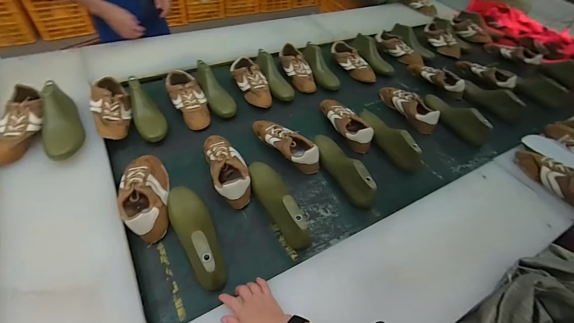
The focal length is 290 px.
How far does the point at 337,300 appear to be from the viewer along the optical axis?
574 mm

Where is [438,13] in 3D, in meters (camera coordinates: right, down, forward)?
(0.889, -0.864, 1.669)

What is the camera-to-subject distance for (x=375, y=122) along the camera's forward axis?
37.32 inches

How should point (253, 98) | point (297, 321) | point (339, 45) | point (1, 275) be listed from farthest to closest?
point (339, 45), point (253, 98), point (1, 275), point (297, 321)

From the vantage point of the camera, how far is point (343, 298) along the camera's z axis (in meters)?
0.58

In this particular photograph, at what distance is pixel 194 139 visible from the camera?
2.922 ft

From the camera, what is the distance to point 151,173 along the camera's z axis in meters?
0.74

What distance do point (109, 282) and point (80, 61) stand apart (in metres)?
0.87

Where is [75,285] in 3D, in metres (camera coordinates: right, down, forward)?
(-0.400, 0.233, 0.538)

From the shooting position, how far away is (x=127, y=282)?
0.55 meters

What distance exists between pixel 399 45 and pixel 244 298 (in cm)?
131.5

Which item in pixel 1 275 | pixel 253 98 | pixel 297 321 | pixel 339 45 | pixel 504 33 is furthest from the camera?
pixel 504 33

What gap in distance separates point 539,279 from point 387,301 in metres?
0.31

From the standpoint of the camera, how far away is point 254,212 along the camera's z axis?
737mm

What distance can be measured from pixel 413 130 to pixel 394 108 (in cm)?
12.0

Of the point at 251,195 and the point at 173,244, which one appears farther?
the point at 251,195

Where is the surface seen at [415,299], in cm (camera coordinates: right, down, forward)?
(27.2, 29.2, 60.2)

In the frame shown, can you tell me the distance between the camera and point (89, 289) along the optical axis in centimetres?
53.6

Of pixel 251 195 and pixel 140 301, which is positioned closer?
pixel 140 301

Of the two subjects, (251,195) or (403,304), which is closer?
(403,304)

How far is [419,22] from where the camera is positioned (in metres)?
1.47

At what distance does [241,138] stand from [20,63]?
80.3 centimetres

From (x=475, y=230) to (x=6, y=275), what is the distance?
1096 millimetres
